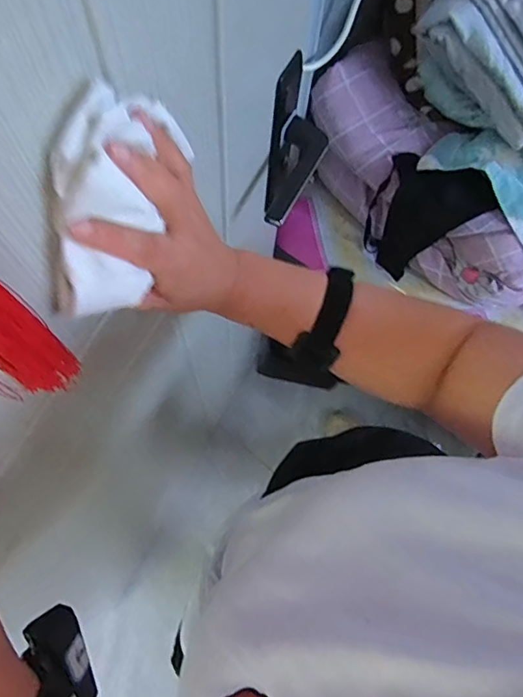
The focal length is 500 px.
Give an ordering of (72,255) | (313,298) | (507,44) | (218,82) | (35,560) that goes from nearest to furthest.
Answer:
(72,255) < (313,298) < (507,44) < (218,82) < (35,560)

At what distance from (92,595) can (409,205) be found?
46.64 inches

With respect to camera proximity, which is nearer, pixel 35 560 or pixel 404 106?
pixel 404 106

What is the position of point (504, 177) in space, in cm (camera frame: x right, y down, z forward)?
(32.8, -23.3, 68.9)

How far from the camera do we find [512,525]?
0.771 ft

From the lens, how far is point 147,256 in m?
0.282

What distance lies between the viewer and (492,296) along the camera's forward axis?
0.795 meters

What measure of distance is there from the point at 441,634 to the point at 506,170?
651 millimetres

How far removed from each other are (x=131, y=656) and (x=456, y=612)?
129.3 centimetres

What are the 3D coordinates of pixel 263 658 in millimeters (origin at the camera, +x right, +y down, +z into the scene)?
(1, 154, 253)

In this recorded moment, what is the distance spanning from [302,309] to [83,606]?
120.5cm

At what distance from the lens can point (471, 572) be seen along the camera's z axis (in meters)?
0.228

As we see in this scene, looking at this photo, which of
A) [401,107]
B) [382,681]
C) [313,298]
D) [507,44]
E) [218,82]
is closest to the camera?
[382,681]

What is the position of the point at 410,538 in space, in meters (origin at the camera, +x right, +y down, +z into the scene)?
(0.075, 0.097, 0.263)

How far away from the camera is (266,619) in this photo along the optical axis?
0.269 m

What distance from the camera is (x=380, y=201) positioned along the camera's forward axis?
0.802m

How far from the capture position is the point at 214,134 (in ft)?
2.340

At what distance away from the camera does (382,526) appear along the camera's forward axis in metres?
0.280

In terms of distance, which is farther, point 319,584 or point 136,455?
point 136,455

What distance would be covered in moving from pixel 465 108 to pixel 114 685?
55.53 inches

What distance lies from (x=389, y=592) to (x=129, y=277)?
21.5 centimetres

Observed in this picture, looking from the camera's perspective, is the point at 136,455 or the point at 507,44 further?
the point at 136,455

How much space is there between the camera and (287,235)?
3.026ft
